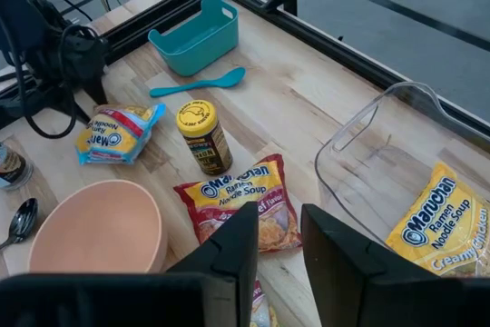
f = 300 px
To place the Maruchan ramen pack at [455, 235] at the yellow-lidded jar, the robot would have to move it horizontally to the left in the image.
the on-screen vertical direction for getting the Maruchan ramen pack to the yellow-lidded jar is up
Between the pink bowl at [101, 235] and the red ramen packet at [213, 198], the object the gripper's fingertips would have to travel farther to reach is the pink bowl.
